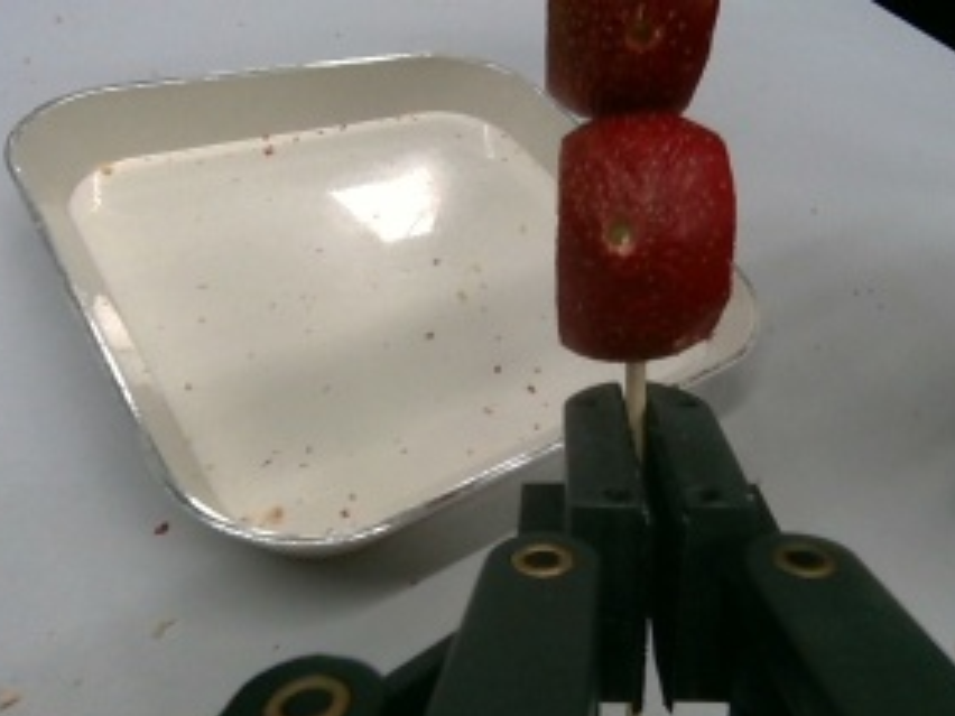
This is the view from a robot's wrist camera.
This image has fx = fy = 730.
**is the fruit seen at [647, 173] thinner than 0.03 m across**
yes

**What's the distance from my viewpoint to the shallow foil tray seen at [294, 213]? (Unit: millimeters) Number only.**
198

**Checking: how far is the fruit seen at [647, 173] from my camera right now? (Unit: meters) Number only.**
0.079

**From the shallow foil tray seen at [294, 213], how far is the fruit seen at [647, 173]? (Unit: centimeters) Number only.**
14.6

